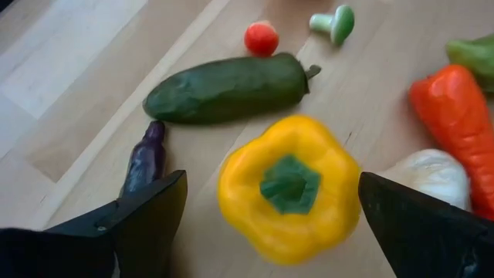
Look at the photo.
### First claim: the yellow pepper seen at (289,185) is not nearer the camera than the dark green cucumber. Second claim: the dark green cucumber is not nearer the camera than the yellow pepper seen at (289,185). Which is mistaken, the second claim or the first claim?
The first claim

### Suppose the image is rotated 180 degrees. Which of the dark green cucumber or the yellow pepper seen at (289,185) would end up nearer the top edge?
The yellow pepper

### Rejecting the object shown higher in the frame, which of the yellow pepper seen at (289,185) or the dark green cucumber would be chosen?
The yellow pepper

